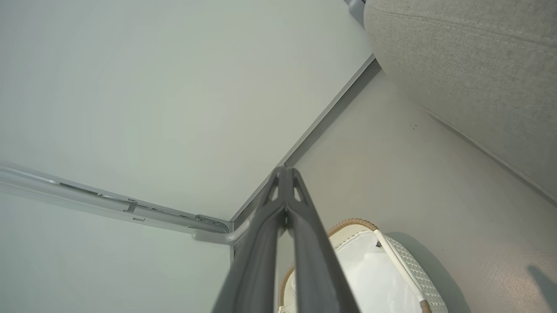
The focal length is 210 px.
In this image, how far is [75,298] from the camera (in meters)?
0.506

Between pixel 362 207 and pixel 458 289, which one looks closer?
pixel 458 289

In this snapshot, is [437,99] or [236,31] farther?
[236,31]

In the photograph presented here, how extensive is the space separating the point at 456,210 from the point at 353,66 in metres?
0.480

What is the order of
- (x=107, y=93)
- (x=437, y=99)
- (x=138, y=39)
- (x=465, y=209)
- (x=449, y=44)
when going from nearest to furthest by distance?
(x=449, y=44) < (x=437, y=99) < (x=465, y=209) < (x=138, y=39) < (x=107, y=93)

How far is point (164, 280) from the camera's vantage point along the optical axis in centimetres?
66.3

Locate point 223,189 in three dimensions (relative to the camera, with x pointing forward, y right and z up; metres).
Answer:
(0.888, -0.224, -0.141)

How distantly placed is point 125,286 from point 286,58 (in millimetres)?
800

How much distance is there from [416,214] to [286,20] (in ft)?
1.870

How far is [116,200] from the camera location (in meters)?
0.771

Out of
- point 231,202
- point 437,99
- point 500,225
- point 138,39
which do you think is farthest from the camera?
point 231,202

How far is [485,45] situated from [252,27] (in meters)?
0.517

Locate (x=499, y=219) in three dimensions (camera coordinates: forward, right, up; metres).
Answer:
(0.346, 0.376, -0.108)

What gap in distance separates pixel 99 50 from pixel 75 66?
7.9 cm

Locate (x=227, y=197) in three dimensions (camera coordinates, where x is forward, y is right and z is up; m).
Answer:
(0.921, -0.217, -0.182)

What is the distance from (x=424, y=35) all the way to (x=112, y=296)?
86.4cm

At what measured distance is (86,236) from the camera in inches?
24.30

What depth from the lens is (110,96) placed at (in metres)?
0.588

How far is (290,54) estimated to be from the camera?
0.616 meters

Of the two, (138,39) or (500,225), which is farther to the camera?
(138,39)

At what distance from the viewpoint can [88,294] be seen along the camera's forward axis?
529 millimetres

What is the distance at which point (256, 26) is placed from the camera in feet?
1.829

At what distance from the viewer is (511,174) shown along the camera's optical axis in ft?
1.164
